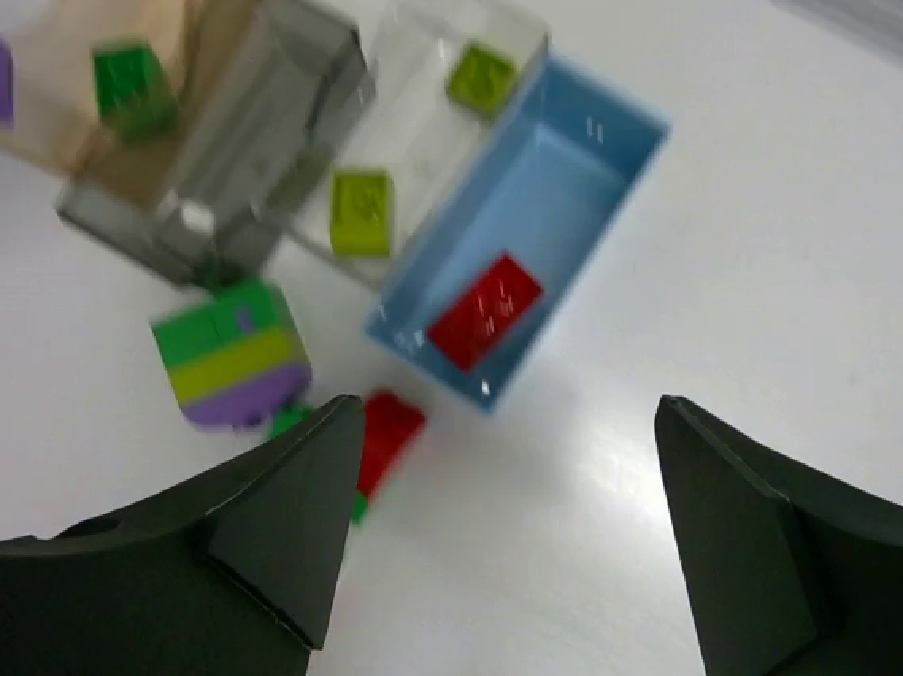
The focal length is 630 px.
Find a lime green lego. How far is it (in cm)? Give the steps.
Location: (484, 76)
Edge pixels: (468, 107), (498, 54)
Apparent size = √((498 - 468)² + (107 - 54)²) = 61 px
Physical size ≈ 3.5 cm
Distance = focal length · physical size / apparent size = 630 · 3.5 / 61 = 36.1 cm
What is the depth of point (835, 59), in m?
0.39
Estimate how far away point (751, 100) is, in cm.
38.5
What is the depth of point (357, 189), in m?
0.35
